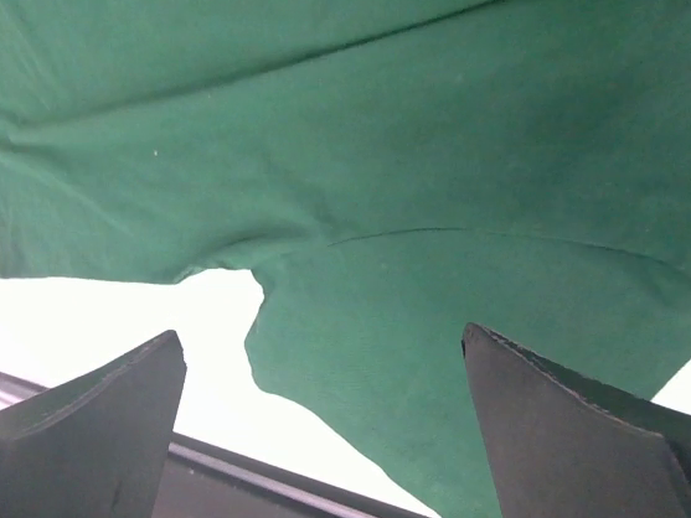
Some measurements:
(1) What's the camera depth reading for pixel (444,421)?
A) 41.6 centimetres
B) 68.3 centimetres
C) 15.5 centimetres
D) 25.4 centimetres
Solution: D)
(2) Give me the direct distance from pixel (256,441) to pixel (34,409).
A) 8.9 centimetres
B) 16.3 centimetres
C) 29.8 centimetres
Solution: C)
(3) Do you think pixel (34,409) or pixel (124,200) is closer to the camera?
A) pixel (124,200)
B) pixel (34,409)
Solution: B)
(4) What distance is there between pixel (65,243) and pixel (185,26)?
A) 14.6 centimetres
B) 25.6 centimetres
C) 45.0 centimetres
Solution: B)
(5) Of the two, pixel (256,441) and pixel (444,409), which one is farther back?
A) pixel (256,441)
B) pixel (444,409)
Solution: A)
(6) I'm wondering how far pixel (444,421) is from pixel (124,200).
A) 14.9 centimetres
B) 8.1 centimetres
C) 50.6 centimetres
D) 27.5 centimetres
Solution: D)
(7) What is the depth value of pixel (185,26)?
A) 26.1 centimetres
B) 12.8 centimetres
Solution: A)
